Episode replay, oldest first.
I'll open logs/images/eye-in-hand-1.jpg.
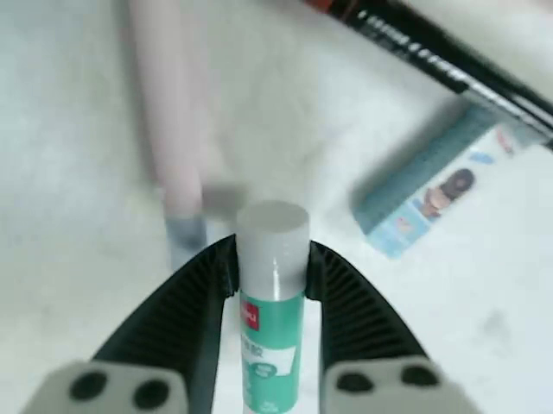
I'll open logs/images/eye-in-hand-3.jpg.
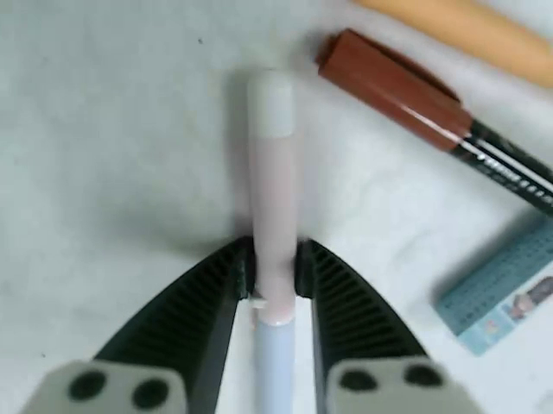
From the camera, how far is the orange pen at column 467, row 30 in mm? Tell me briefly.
Maybe 111 mm.
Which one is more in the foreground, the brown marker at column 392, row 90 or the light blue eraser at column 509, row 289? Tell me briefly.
Should be the brown marker.
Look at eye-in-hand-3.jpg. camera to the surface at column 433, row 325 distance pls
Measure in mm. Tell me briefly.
Close to 159 mm.
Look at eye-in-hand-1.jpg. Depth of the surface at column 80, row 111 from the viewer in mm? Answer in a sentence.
It's about 119 mm away.
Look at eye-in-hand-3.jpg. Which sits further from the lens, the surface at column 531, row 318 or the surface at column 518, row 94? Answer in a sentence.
I'd go with the surface at column 531, row 318.
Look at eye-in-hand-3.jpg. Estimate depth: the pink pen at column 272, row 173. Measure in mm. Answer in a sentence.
It's 115 mm away.
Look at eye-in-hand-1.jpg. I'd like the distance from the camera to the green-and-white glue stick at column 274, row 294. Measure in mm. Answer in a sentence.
The green-and-white glue stick at column 274, row 294 sits about 123 mm away.
